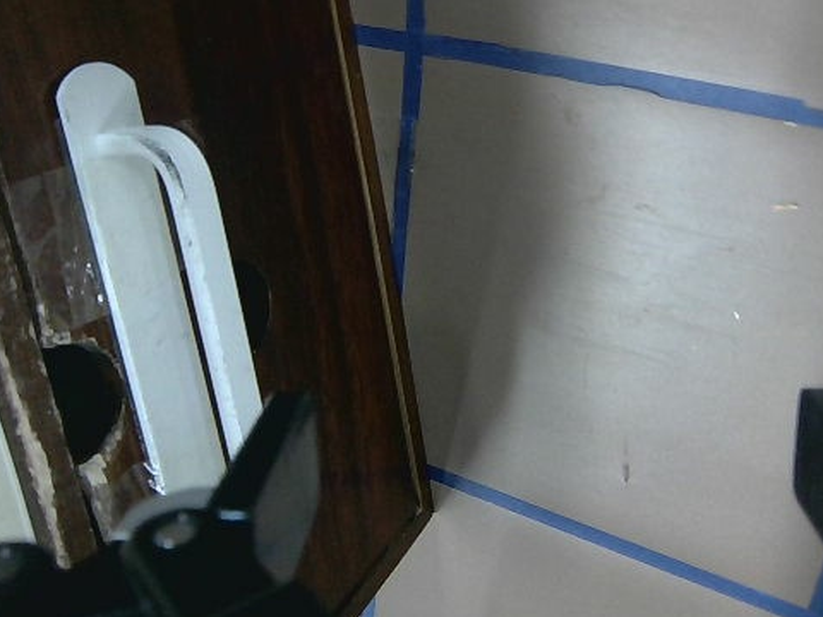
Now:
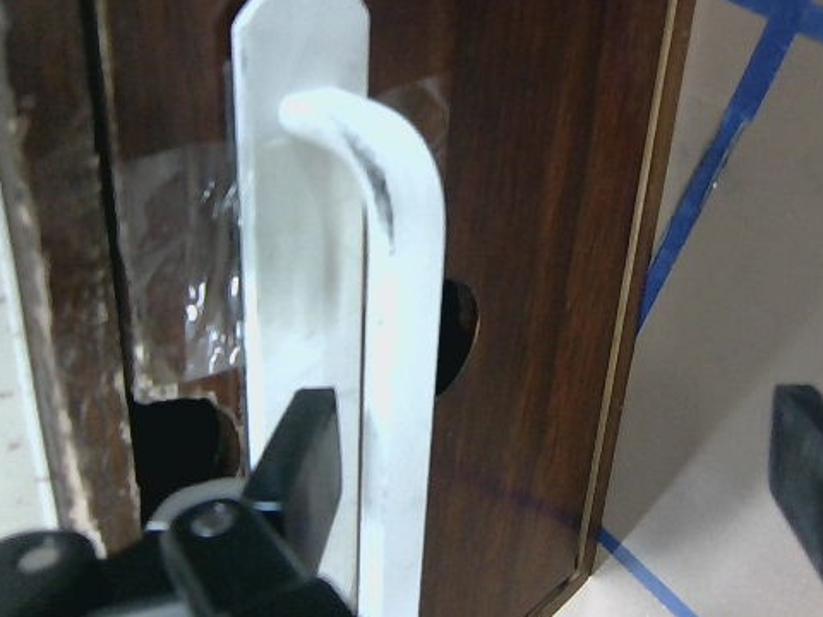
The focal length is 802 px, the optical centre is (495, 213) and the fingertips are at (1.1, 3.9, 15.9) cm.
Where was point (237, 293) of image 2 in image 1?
[94, 264]
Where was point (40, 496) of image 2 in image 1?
out of view
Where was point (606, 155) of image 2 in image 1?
[328, 164]
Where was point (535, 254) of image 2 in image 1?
[298, 240]
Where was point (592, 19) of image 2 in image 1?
[286, 75]
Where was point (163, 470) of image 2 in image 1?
[71, 401]
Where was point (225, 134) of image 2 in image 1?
[64, 163]
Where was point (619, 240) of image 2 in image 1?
[360, 227]
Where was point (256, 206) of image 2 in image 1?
[94, 205]
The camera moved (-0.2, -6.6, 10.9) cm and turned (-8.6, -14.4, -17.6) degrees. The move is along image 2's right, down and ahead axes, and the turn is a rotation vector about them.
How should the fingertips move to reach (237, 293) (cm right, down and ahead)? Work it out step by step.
Match in image 1: (94, 264)
Lens distortion: small
With the camera's turn undone = (94, 264) rotated by (8.6, 14.4, 17.6) degrees = (337, 60)
Disparity in y = 60 - 293 = -233 px
Pixels from centre = 60 - 213 = -153 px
Depth = (focal length * move down - pixels from centre * move ahead) / disparity = (802 * (-6.6) - (-153) * 10.9) / (-233) = (-5293.2 - (-1667.7)) / (-233) = -3625.5 / (-233) = 15.6 cm
Right of the camera = (x - centre x) * depth / focal length = (237 - 495) * 15.6 / 802 = -5.0 cm
Down from the camera = (y - centre y) * depth / focal length = (293 - 213) * 15.6 / 802 = 1.6 cm
From the fingertips = (right, down, depth) - fingertips = (-5.0, 1.6, 15.6) - (1.1, 3.9, 15.9) = (-6.1, -2.3, -0.3) cm
Between the fingers? no
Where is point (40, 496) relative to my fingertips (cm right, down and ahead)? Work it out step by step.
Match in image 1: out of view, so can't triangulate
Estimated depth ~ 14.9 cm
Right of the camera = (x - centre x) * depth / focal length = (40 - 495) * 14.9 / 802 = -8.5 cm
Down from the camera = (y - centre y) * depth / focal length = (496 - 213) * 14.9 / 802 = 5.3 cm
From the fingertips = (right, down, depth) - fingertips = (-8.5, 5.3, 14.9) - (1.1, 3.9, 15.9) = (-9.6, 1.4, -1.0) cm
Between the fingers? no
